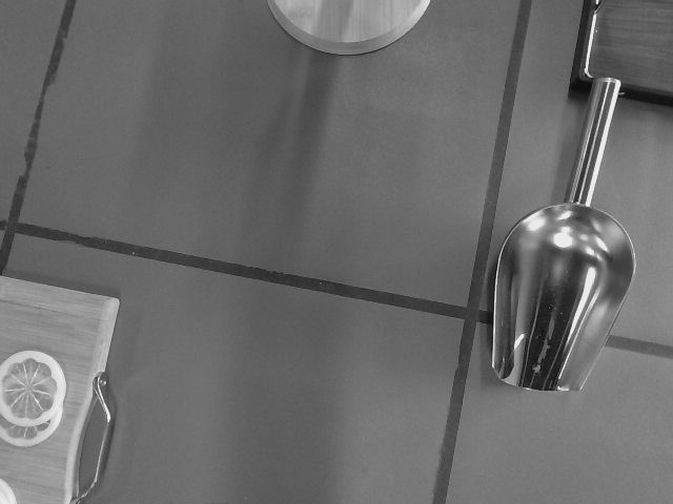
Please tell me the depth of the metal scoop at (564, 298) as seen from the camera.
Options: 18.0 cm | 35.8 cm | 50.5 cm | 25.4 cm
35.8 cm
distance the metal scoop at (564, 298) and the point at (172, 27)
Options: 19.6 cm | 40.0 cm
40.0 cm
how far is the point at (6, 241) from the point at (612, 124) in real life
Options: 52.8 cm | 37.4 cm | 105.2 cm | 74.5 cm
52.8 cm
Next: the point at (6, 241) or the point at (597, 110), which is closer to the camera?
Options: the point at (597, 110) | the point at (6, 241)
the point at (597, 110)
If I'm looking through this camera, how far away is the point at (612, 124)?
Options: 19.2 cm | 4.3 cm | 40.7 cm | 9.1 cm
40.7 cm
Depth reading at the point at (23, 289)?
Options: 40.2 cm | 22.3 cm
40.2 cm
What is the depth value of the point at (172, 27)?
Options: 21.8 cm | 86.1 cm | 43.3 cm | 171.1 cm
43.3 cm
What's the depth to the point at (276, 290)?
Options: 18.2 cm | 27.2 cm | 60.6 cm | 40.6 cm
40.6 cm
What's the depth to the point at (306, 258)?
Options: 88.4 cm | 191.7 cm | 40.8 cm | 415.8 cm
40.8 cm
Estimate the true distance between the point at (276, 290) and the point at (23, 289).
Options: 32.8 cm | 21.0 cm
21.0 cm
